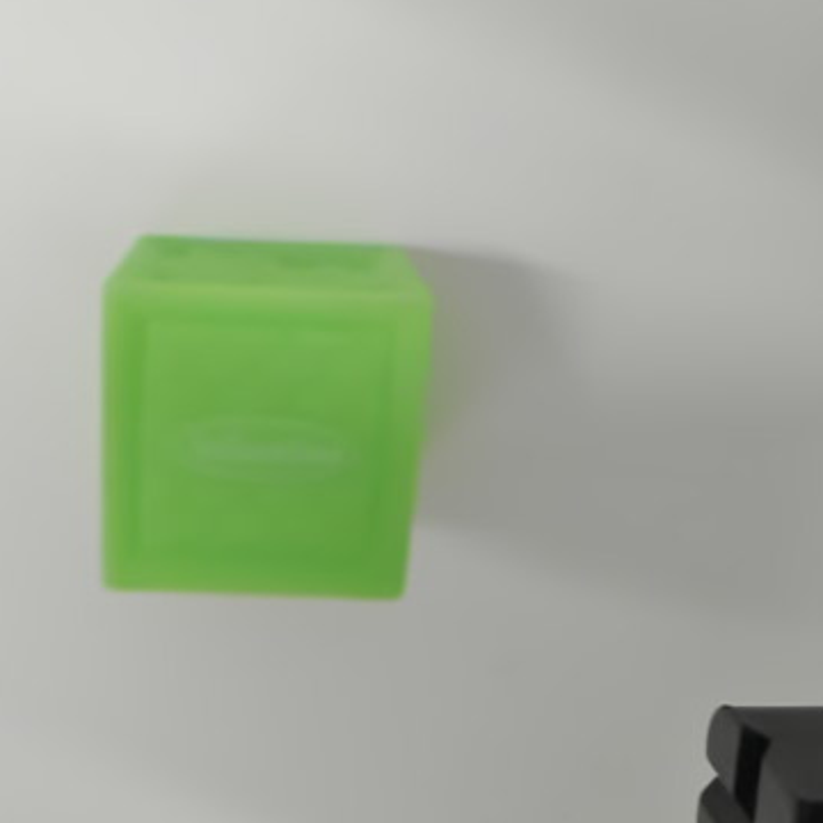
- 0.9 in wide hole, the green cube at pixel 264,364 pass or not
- Nope.
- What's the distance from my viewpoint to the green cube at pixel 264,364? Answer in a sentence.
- Relative to the camera, the green cube at pixel 264,364 sits at a depth of 190 mm.
